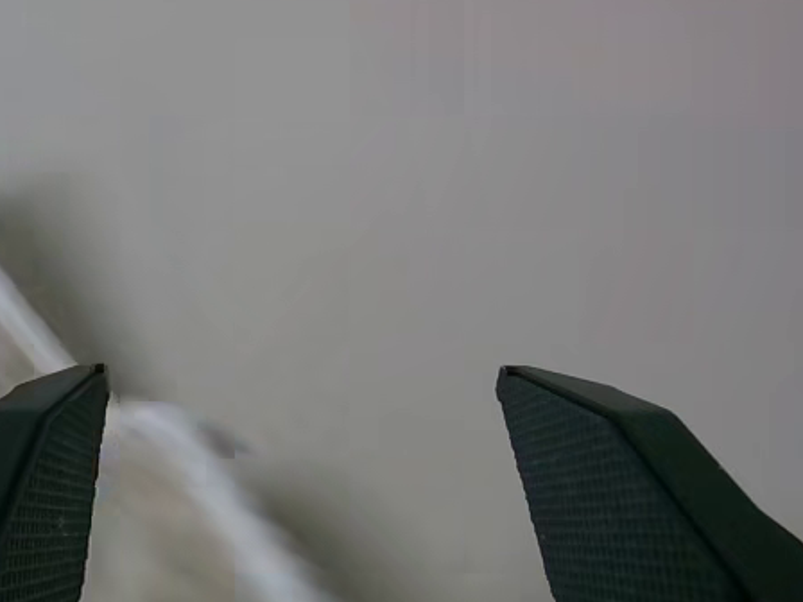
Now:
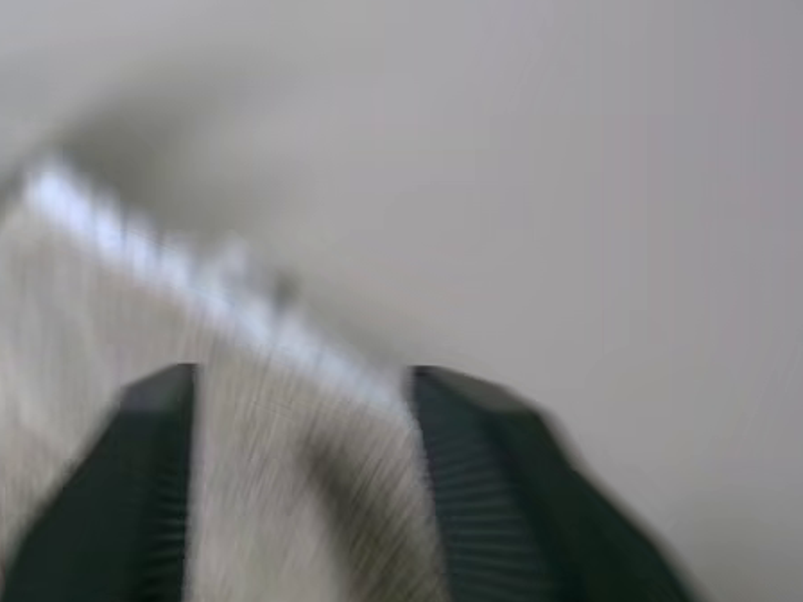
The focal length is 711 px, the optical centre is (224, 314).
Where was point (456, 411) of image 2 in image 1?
on the gripper
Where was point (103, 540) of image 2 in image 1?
on the gripper
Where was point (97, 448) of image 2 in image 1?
on the gripper
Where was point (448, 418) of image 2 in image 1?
on the gripper
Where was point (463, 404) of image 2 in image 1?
on the gripper
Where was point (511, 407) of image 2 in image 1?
on the gripper
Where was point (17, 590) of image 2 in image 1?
on the gripper
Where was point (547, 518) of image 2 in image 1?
on the gripper
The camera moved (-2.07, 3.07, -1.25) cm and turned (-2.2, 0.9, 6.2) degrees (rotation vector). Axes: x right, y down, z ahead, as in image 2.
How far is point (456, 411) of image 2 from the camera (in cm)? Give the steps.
Match in image 1: it moves with the camera, so can't triangulate
Estimated depth: about 8.3 cm
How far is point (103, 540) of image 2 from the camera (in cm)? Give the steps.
Match in image 1: it moves with the camera, so can't triangulate
Estimated depth: about 6.5 cm
